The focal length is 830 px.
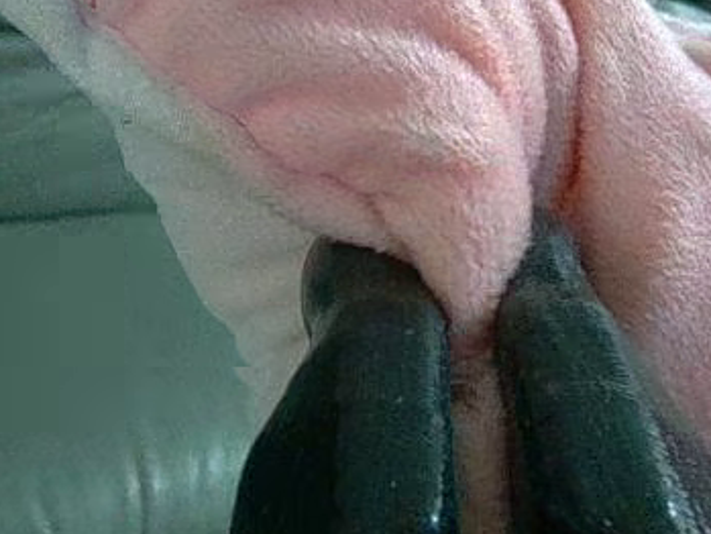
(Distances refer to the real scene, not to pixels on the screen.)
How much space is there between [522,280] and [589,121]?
0.032m

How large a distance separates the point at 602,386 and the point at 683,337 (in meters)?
0.028

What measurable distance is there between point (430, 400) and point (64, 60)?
0.221 feet

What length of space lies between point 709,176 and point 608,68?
19mm

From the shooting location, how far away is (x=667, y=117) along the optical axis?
10.0cm

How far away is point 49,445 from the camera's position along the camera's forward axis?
1.635 feet

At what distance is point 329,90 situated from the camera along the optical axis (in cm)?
8.3

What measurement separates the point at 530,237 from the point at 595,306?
1.3 cm

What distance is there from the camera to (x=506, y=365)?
71 millimetres

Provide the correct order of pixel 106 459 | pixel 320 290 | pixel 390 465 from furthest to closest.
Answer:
pixel 106 459 → pixel 320 290 → pixel 390 465

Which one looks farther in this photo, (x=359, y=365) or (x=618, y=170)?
(x=618, y=170)

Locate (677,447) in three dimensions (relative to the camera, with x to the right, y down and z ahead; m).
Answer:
(0.024, 0.014, 0.063)

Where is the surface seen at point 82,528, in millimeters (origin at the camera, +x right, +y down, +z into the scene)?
(-149, 142, 473)

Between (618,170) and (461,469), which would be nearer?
(461,469)

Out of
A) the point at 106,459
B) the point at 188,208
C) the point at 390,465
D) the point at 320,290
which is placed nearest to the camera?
the point at 390,465

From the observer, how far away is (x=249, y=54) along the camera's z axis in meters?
0.088

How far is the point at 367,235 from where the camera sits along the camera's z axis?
84 millimetres

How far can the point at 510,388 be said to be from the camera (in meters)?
0.069

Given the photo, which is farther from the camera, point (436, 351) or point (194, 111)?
point (194, 111)

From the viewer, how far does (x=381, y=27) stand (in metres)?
0.084

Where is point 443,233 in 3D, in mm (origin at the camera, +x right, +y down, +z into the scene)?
(8, -3, 78)

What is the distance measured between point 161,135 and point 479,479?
0.056 metres

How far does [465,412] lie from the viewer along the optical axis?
7.5 centimetres
